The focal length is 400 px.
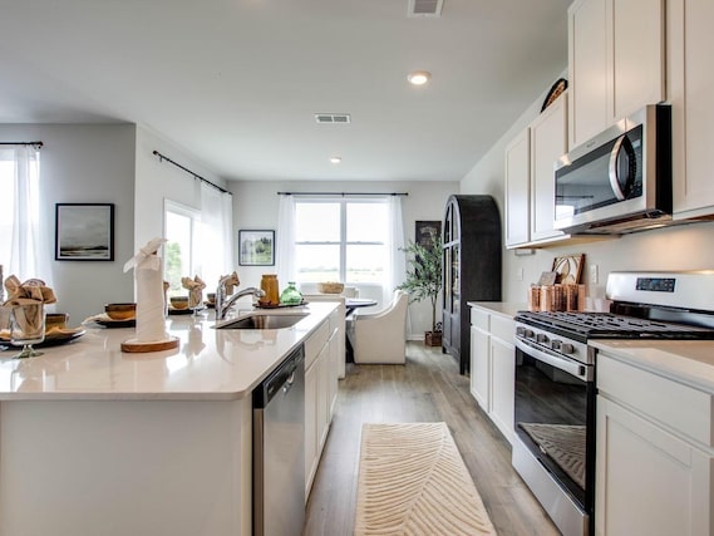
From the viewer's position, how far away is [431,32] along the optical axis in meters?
2.36

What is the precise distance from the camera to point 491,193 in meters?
4.65

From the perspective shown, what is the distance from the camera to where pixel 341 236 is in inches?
259

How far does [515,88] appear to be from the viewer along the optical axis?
3.08m

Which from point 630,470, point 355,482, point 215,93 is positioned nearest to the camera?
point 630,470

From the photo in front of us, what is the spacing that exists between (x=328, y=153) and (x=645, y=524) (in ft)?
15.0

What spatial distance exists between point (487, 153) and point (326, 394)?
363cm

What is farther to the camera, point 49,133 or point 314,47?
point 49,133

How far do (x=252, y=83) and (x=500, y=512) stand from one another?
3.24 metres

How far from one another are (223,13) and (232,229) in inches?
182

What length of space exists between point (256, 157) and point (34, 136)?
2.24 metres

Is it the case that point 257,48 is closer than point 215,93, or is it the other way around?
point 257,48

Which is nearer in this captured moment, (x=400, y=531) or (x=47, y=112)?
(x=400, y=531)

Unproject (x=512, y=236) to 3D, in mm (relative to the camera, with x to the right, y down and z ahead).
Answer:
(1268, -256, 3165)

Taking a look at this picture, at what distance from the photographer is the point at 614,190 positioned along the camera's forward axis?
1618mm

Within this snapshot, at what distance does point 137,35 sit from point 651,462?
329cm

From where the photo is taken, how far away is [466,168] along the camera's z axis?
18.3 ft

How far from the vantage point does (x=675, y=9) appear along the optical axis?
135 centimetres

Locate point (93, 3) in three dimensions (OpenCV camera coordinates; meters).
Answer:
(-1.42, -1.43, 2.19)

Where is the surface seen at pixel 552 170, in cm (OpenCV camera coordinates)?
(120, -60, 237)

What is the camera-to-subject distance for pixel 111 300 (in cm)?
418

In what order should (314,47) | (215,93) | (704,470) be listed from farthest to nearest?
1. (215,93)
2. (314,47)
3. (704,470)

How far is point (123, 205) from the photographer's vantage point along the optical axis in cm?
406
